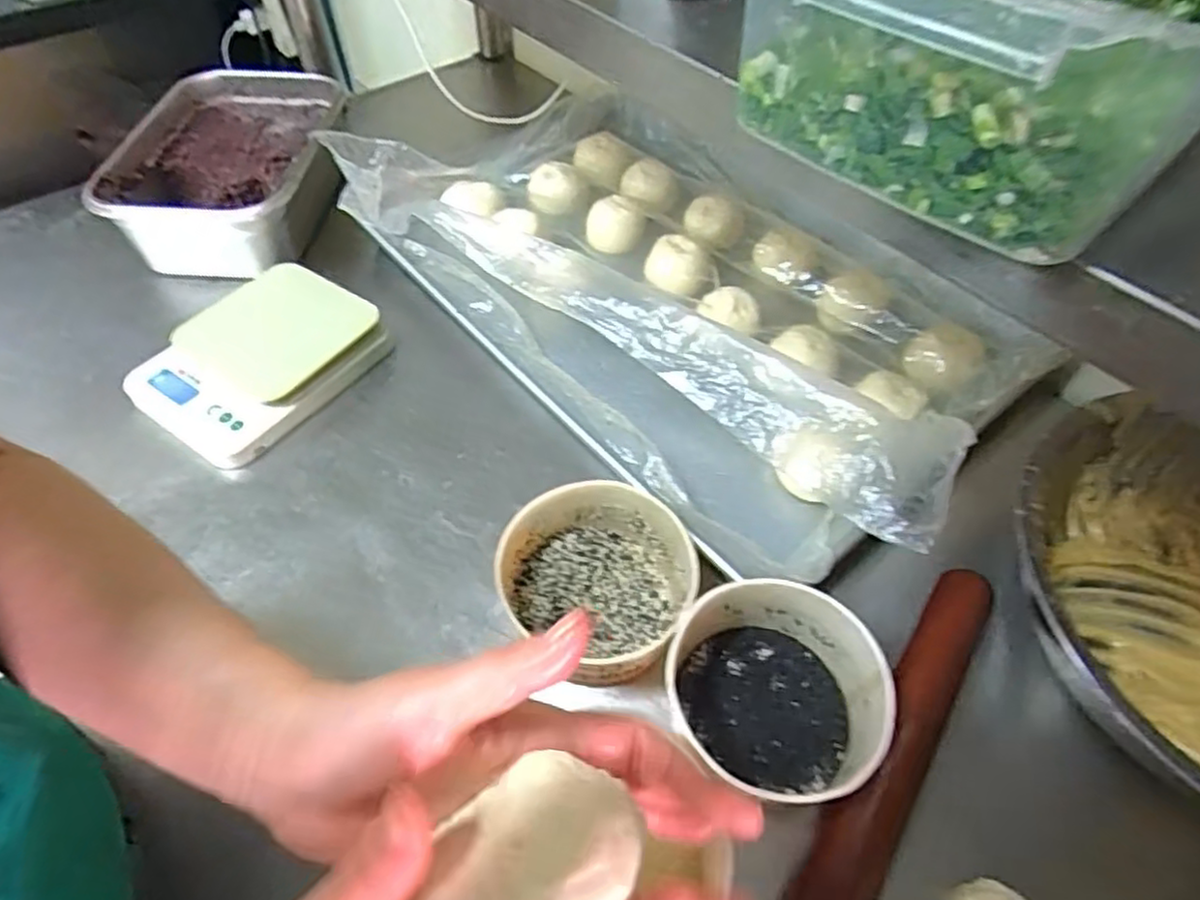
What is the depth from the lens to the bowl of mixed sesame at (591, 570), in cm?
49.0
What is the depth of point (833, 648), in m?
0.42
